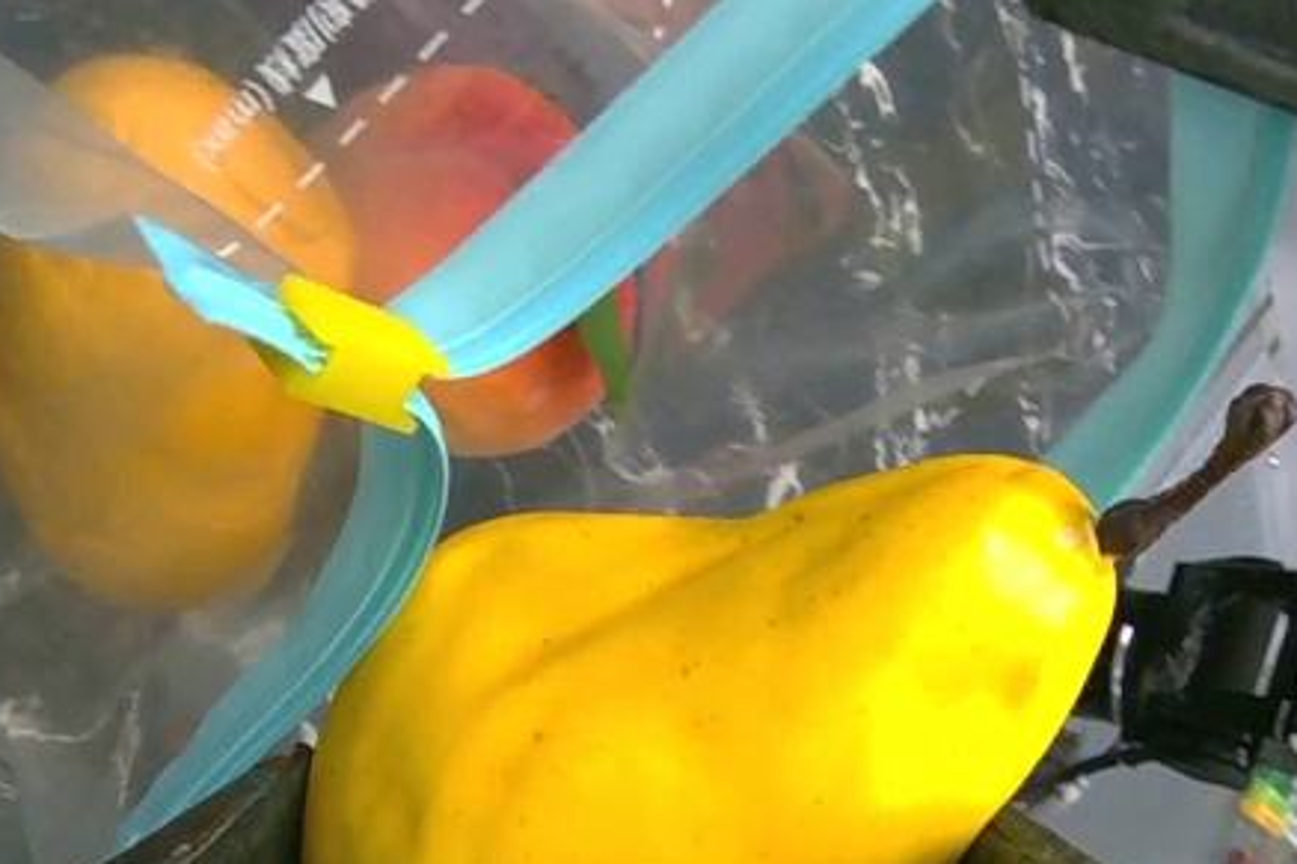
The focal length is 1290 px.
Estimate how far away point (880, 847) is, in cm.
11.2
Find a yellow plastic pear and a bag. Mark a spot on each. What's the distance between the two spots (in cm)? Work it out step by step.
Yellow plastic pear: at (693, 725), depth ≈ 11.1 cm
Bag: at (737, 102), depth ≈ 11.7 cm
Gap in the image plane ≈ 5.7 cm
Depth gap = 11.7 - 11.1 = 0.6 cm
Straight-line distance = √(gap in the image plane² + depth gap²) = √(5.7² + 0.6²) = 5.7 cm
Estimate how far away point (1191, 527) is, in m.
0.710
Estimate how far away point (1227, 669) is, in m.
0.492
